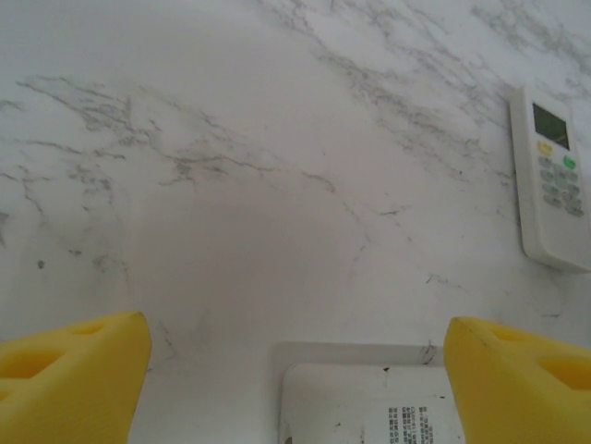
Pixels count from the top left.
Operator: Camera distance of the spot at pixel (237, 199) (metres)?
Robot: 0.154 m
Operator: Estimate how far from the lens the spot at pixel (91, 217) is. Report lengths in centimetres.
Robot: 12.8 cm
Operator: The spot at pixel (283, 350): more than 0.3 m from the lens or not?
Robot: no
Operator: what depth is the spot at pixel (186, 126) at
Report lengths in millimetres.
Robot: 154 mm
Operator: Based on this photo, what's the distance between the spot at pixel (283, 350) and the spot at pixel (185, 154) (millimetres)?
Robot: 89 mm
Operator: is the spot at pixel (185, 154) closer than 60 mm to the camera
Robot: no
